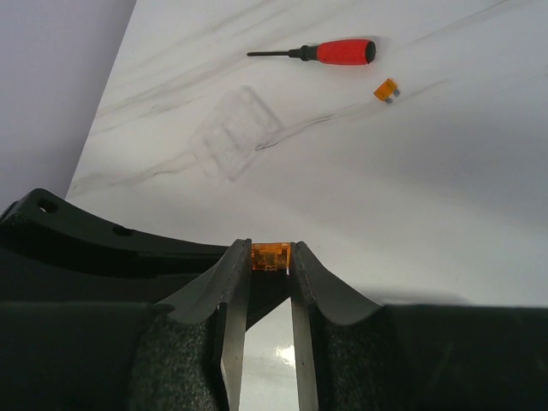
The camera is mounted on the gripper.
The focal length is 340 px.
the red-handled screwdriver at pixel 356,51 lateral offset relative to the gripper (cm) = right 7.9
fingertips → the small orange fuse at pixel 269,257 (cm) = 0.5
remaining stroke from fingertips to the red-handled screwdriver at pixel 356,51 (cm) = 22.5
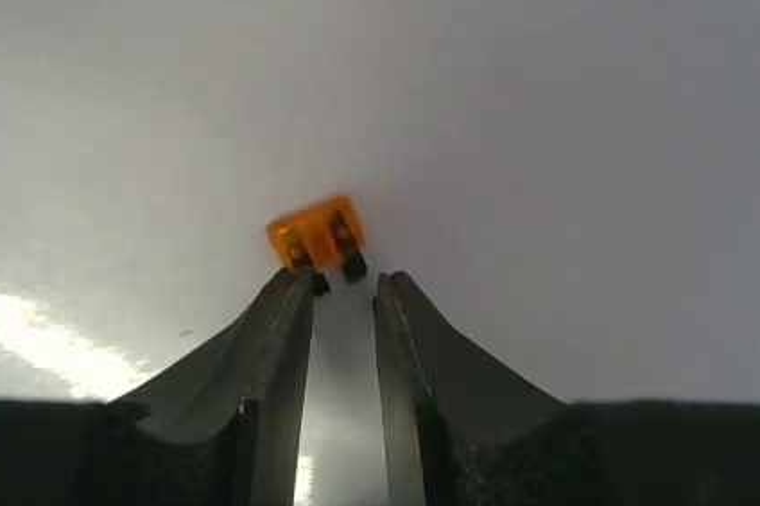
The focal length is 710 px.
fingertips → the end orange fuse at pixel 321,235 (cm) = 1.1
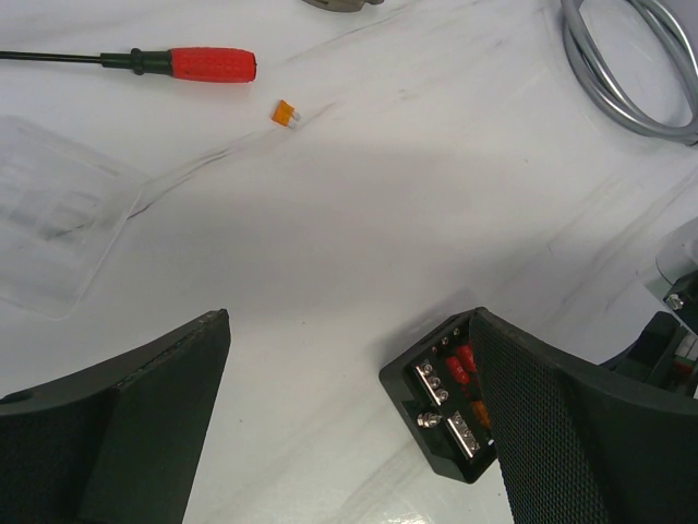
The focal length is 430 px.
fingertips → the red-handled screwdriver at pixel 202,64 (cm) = 22.4
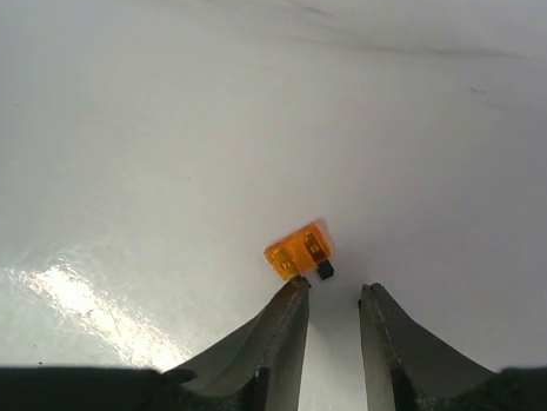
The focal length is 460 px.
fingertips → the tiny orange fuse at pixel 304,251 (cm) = 1.5
